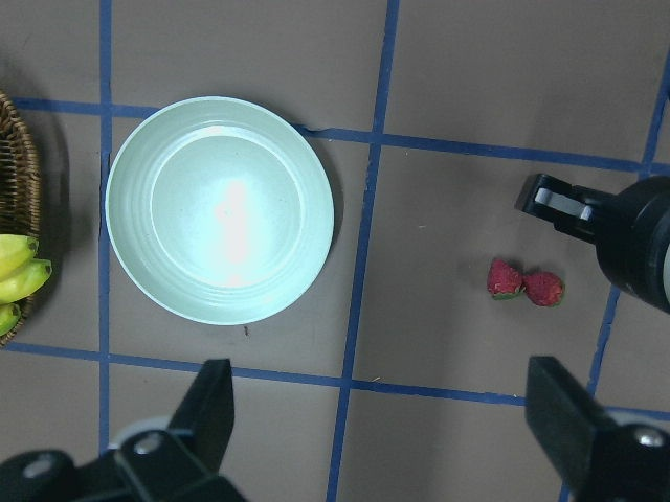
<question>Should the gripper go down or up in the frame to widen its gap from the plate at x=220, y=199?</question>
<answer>down</answer>
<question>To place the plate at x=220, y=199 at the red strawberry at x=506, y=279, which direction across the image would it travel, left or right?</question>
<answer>right</answer>
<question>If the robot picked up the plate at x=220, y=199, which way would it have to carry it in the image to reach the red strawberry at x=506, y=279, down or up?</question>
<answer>down</answer>
